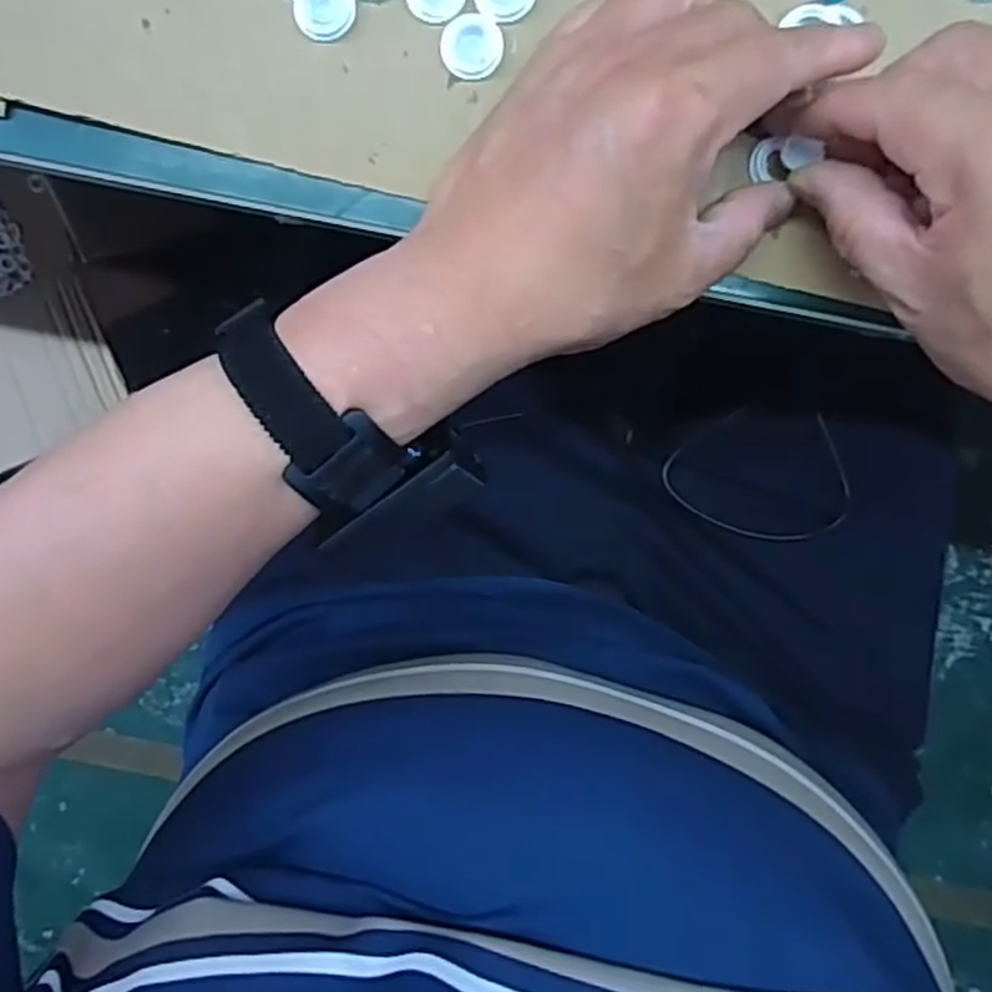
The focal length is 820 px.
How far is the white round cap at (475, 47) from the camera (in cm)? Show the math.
Edge pixels: (472, 13), (472, 82)
True span ≈ 2.6 cm
Span in the image = 82 − 13 = 69 px
Distance = focal length × true span / span in the image = 820 × 2.6 / 69 = 30.9 cm
